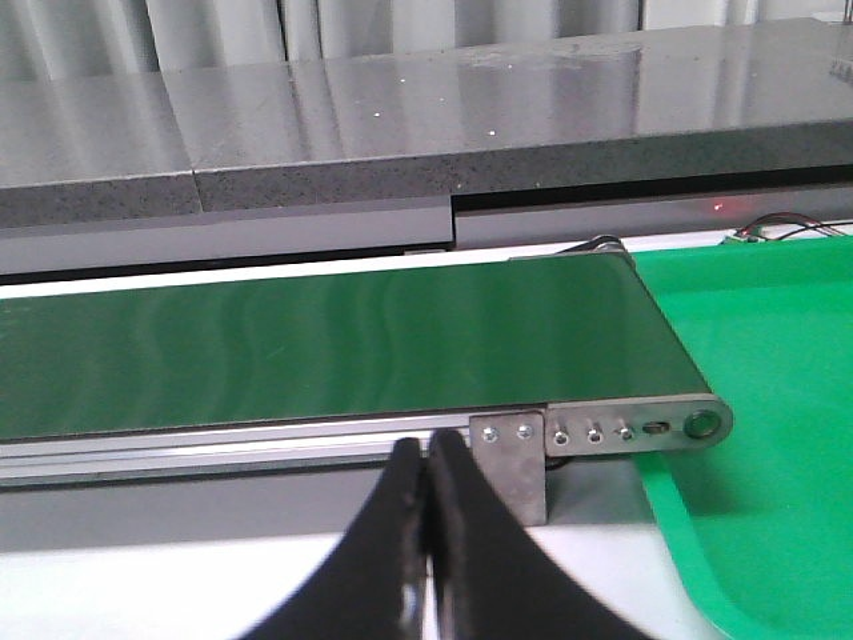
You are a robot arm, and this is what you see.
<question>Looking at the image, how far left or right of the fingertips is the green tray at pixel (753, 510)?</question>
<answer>15.4 cm to the right</answer>
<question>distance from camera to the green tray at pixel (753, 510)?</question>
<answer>Approx. 31.6 cm</answer>
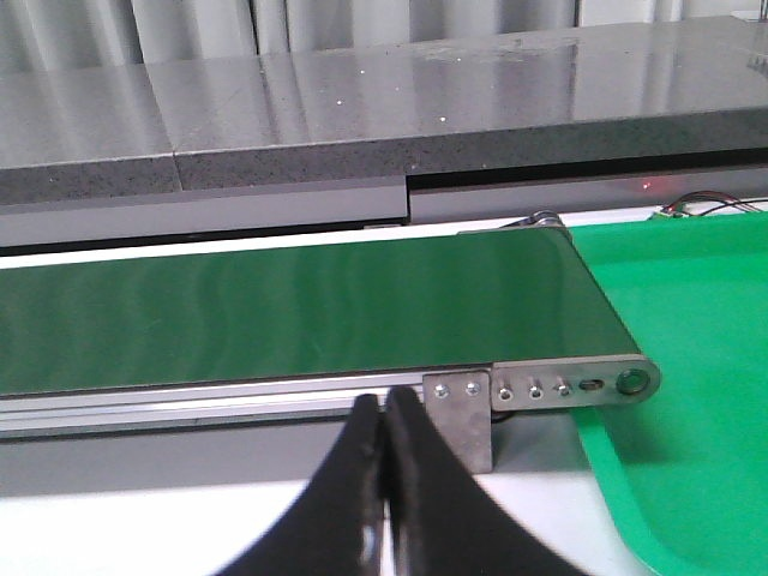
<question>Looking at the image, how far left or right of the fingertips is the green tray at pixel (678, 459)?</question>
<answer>15.4 cm to the right</answer>
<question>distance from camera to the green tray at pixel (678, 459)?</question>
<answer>Approx. 31.6 cm</answer>
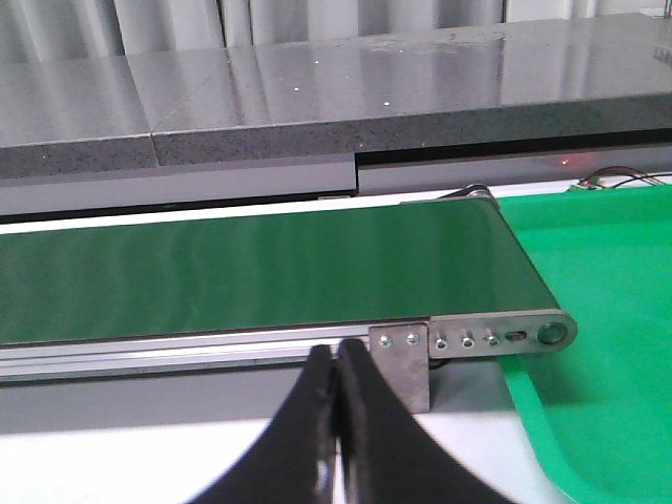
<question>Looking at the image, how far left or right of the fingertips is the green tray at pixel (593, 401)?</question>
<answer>15.4 cm to the right</answer>
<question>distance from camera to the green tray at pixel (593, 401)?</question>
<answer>Approx. 31.6 cm</answer>
